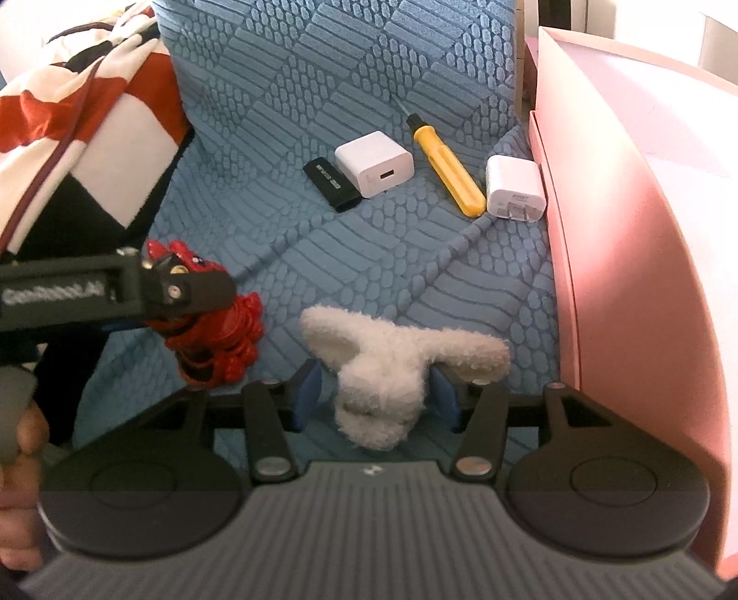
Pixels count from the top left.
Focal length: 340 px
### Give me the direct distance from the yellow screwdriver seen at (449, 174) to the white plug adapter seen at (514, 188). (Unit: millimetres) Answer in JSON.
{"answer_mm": 50}

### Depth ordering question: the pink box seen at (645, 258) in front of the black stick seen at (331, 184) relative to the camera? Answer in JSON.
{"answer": true}

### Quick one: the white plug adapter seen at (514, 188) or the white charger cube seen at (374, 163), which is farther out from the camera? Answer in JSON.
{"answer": "white charger cube"}

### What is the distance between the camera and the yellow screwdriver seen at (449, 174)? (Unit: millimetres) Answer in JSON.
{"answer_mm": 233}

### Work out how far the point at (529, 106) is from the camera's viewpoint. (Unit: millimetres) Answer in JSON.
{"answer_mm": 263}

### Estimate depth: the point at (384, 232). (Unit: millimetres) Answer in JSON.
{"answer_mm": 222}

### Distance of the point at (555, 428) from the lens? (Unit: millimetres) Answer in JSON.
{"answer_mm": 67}

